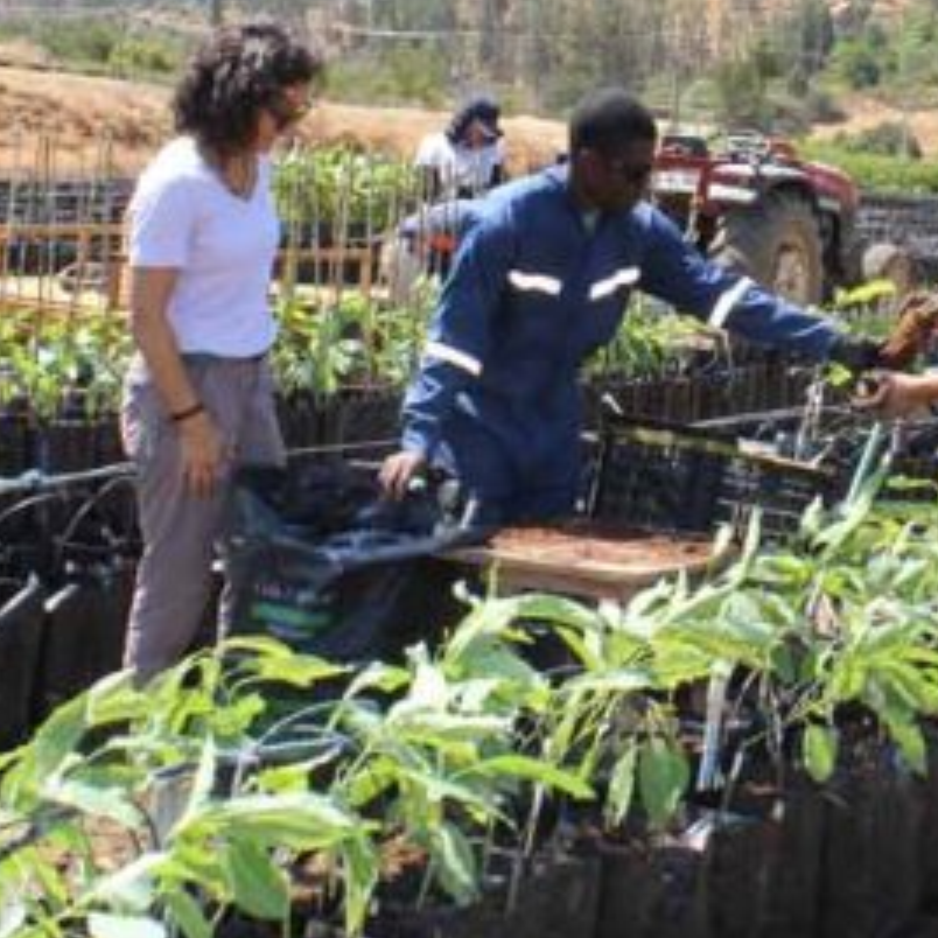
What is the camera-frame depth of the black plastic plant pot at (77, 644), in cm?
572.3
